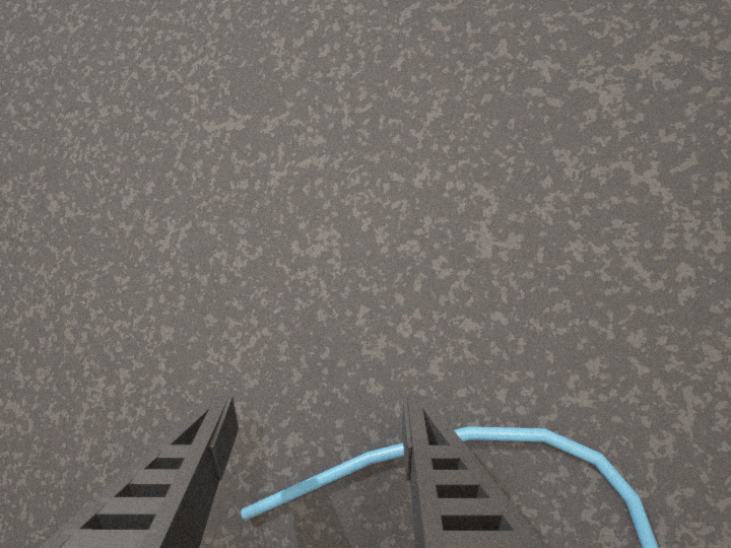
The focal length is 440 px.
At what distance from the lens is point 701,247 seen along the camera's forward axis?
0.11 m

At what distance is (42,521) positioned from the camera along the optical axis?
14.5 centimetres

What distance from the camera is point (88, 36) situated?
17.3cm

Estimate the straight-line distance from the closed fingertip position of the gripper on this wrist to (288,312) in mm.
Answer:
36

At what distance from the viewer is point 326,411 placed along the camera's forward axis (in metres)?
0.13

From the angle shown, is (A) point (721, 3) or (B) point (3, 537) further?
(B) point (3, 537)

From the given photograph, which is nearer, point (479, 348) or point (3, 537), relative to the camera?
point (479, 348)

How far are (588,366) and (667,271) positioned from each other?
32mm

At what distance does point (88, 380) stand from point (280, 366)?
2.73 inches

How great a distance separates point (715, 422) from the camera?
0.354ft

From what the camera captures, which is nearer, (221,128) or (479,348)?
(479,348)

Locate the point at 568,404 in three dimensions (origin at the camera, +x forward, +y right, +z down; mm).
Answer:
(116, 53, 34)

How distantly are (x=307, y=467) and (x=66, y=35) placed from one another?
188 millimetres

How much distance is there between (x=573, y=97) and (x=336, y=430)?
4.62 inches

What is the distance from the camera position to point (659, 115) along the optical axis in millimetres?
121

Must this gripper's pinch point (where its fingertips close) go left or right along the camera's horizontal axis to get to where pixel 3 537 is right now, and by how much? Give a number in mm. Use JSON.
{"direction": "left", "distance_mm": 109}

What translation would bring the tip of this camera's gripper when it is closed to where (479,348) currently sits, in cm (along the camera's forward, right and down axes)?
(1.0, 4.3, -1.4)

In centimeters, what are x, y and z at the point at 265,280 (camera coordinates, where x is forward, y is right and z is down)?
(14.0, -3.2, 0.2)

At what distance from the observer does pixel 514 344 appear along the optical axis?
4.76 inches

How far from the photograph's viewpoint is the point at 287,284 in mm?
138

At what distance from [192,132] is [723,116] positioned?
6.30 inches

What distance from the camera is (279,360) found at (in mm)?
135

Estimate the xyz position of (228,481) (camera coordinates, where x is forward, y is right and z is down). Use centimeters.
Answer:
(13.3, -4.1, 6.2)

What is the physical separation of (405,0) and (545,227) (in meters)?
0.09
